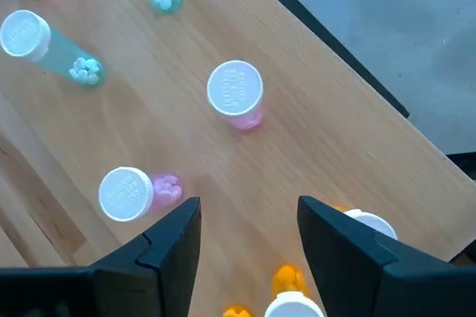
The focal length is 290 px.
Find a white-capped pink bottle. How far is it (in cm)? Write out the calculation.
Location: (235, 88)
Endpoints: (207, 95), (262, 95)
Span in pixels = 262 - 207 = 55 px
Actual span ≈ 2.5 cm
Depth = focal length · actual span / span in pixels = 290 · 2.5 / 55 = 13.2 cm
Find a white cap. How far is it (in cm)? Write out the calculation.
Location: (126, 185)
Endpoints: (126, 167), (126, 221)
Span in pixels = 221 - 167 = 54 px
Actual span ≈ 2.6 cm
Depth = focal length · actual span / span in pixels = 290 · 2.6 / 54 = 14.0 cm
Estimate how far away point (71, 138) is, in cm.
21.3
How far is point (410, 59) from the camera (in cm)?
104.9
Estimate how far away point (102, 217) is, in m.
0.20
